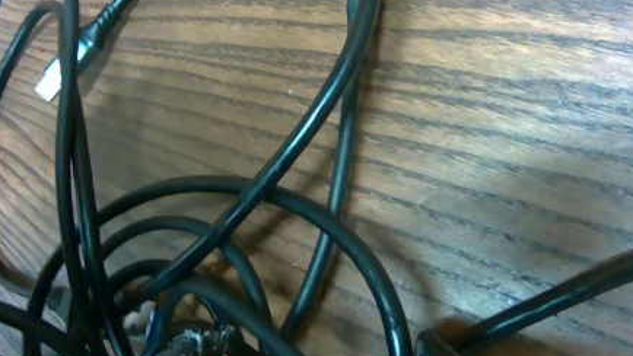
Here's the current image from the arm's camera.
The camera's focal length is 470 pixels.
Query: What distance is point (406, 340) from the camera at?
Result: 10.2 centimeters.
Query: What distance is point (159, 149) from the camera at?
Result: 16.5 centimeters.
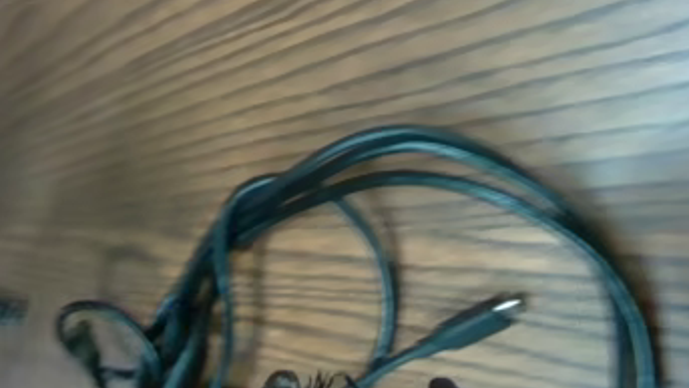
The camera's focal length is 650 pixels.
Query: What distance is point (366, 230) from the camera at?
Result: 23.9 centimeters.
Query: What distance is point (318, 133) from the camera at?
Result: 24.6 centimeters.
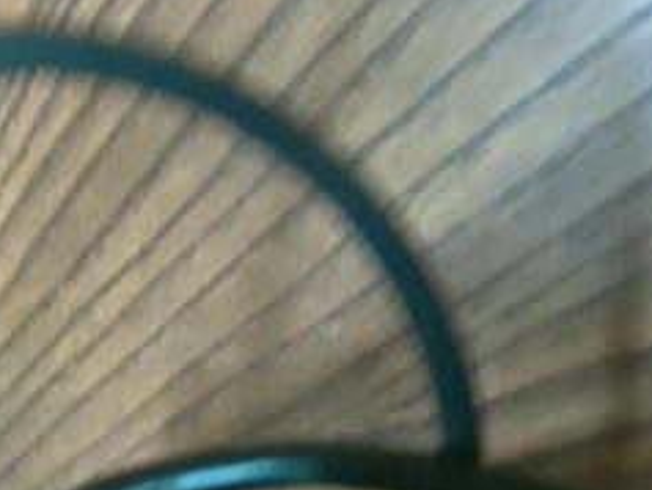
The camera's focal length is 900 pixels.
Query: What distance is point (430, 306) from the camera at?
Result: 13.1 centimeters.
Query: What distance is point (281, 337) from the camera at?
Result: 14.9 centimeters.
